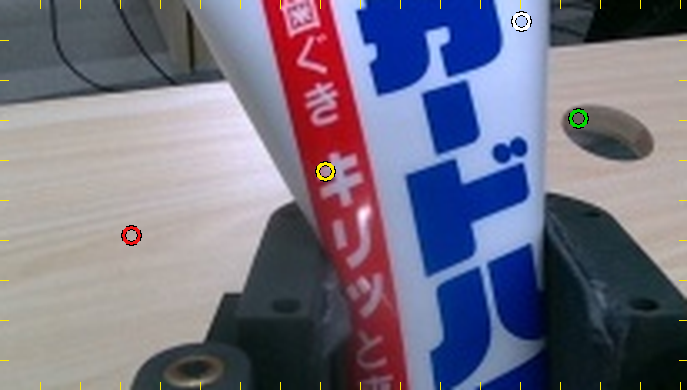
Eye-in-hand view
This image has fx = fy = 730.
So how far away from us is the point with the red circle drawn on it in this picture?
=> 29.5 cm
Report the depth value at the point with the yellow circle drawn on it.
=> 8.4 cm
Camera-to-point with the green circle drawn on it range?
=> 39.1 cm
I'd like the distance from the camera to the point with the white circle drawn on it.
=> 8.6 cm
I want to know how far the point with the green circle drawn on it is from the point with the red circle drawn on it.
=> 24.1 cm
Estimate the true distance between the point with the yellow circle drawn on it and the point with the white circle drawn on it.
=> 3.0 cm
